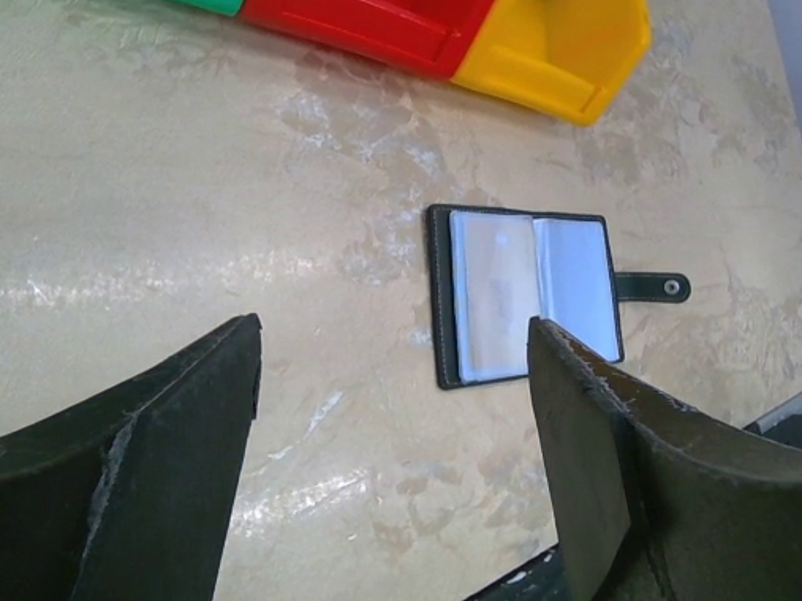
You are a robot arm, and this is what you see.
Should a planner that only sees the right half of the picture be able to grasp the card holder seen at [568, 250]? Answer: yes
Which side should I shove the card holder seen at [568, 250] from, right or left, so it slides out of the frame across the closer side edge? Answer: left
